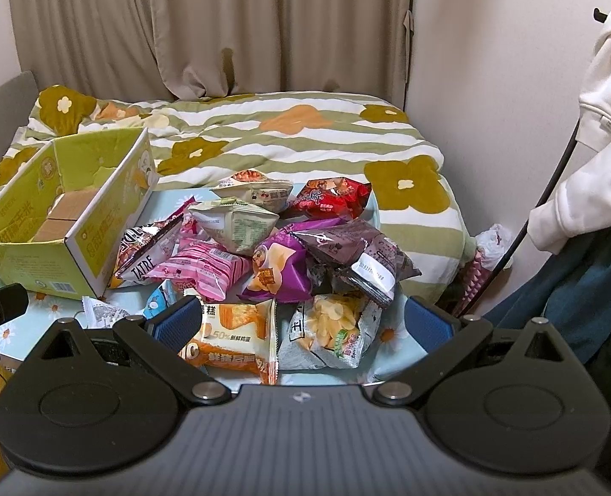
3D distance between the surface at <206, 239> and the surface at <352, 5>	1363 millimeters
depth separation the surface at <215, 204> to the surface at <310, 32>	883 millimeters
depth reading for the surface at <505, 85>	713 millimeters
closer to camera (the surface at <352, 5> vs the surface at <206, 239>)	The surface at <206, 239>
